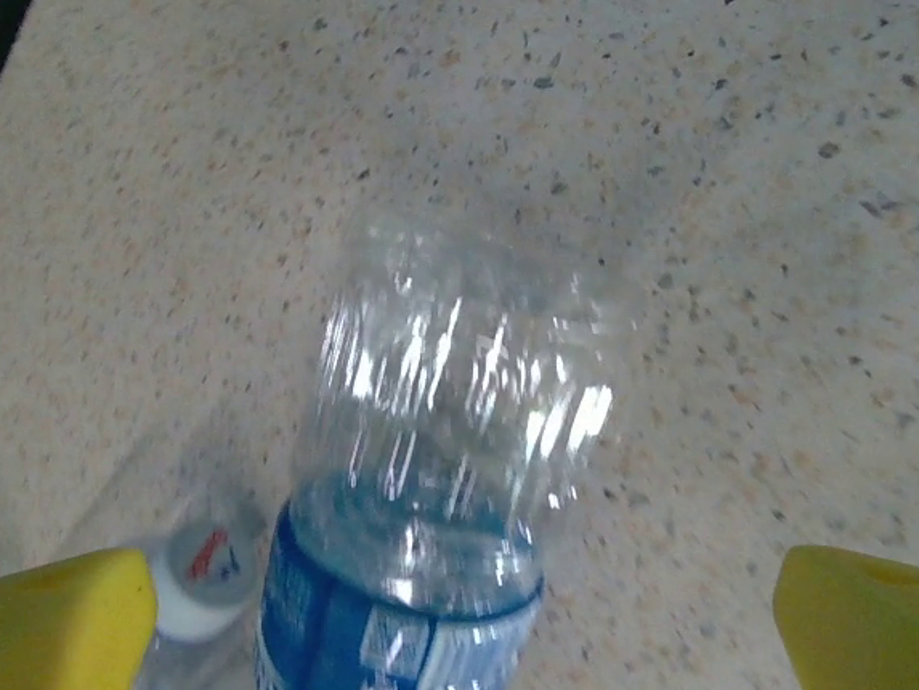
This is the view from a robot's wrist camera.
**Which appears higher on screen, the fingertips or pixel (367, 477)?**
pixel (367, 477)

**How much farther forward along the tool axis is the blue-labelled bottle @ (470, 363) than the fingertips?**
8.7cm

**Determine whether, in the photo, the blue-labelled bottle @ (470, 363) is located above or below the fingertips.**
above

